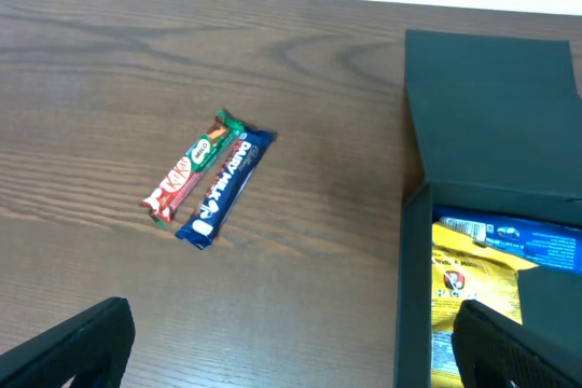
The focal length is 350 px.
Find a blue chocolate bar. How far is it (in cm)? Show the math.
Pixel: (198, 231)
Edges: (191, 242), (263, 130)
Size in pixels = sqrt((263 - 191)^2 + (242 - 130)^2) = 133 px
Real size: about 14.5 cm
Depth = focal length * real size / size in pixels = 350 * 14.5 / 133 = 38.2 cm
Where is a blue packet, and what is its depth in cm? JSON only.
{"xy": [560, 247], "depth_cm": 31.2}
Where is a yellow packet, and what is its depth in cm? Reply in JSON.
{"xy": [474, 269], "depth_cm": 30.7}
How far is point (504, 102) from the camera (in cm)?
38.9
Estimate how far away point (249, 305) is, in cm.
34.7
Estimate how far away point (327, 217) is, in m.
0.373
